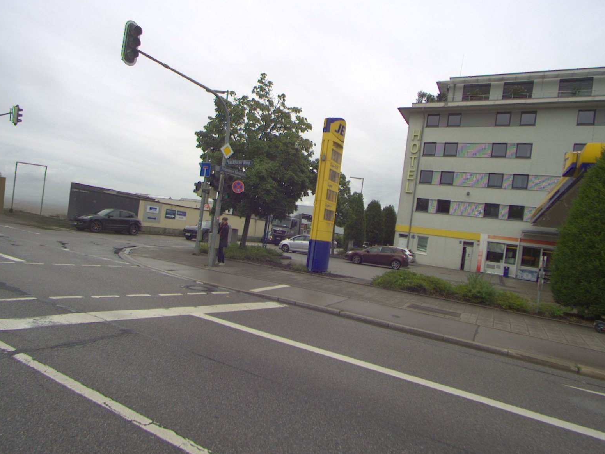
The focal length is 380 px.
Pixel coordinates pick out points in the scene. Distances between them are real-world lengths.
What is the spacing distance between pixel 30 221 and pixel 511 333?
2679 centimetres

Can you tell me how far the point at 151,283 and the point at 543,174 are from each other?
118ft

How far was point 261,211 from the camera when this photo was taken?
1676 centimetres

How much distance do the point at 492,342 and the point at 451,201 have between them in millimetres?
34802

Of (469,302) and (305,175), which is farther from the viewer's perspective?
(305,175)

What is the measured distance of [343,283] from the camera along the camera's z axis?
12.9 metres

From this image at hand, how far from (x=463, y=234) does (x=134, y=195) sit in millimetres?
30059

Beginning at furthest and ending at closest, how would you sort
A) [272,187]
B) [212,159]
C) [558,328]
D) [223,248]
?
[212,159], [272,187], [223,248], [558,328]

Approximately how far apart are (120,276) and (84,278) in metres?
1.01

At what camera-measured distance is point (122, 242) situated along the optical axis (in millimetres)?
19505

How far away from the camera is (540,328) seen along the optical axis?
31.3ft

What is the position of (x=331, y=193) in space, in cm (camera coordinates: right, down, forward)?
(113, -129, 1536)

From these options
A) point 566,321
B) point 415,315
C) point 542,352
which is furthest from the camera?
point 566,321

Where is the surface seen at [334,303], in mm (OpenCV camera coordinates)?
(769, 1786, 9323)

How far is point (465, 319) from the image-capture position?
944cm

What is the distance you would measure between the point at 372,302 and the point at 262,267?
571 cm

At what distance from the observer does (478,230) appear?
36555mm

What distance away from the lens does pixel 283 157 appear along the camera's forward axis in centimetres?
1858

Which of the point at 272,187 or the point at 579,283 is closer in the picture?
the point at 579,283

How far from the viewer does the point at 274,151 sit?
17.3 metres

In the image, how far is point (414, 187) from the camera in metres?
39.3

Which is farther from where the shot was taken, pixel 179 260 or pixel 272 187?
pixel 272 187

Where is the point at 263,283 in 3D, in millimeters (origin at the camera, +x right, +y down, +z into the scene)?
(-1137, 1582, 11097)
